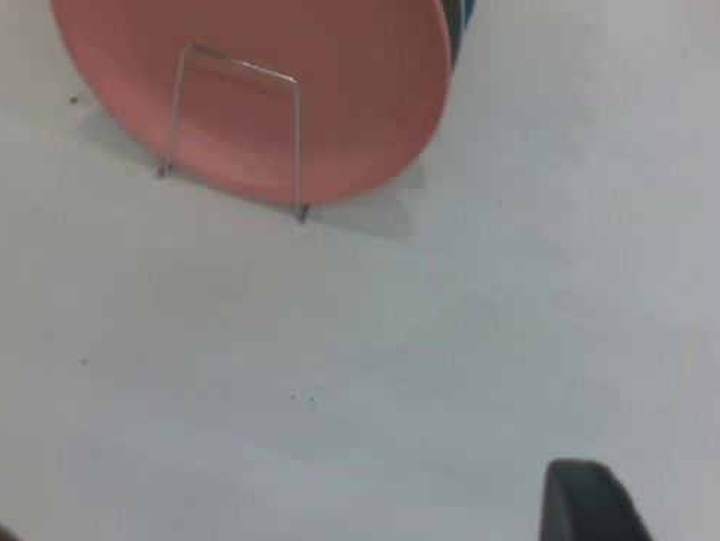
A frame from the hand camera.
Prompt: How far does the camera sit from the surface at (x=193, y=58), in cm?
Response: 48.2 cm

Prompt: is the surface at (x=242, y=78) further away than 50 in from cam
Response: Nope

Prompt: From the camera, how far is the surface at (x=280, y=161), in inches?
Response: 19.9 in

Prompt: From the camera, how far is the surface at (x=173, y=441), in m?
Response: 0.428 m

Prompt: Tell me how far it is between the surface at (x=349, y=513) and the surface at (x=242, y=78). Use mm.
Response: 234 mm

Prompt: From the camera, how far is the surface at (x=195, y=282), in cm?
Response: 47.6 cm

